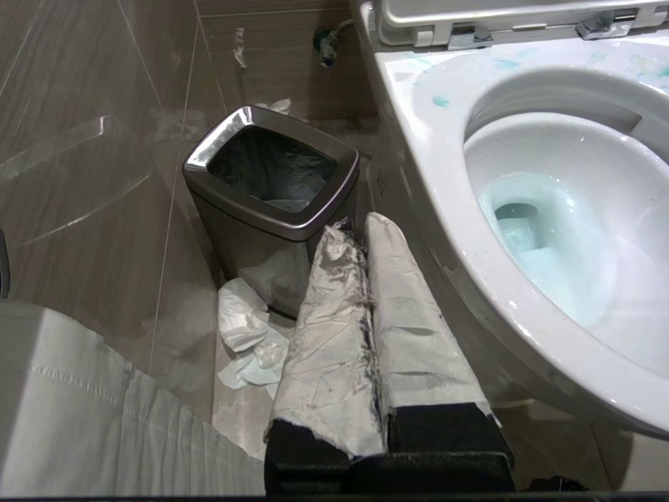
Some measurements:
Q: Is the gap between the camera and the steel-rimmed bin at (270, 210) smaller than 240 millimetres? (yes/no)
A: No.
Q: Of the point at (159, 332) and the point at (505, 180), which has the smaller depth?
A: Closer: the point at (159, 332)
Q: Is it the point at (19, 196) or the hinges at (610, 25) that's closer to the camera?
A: The point at (19, 196) sits closer.
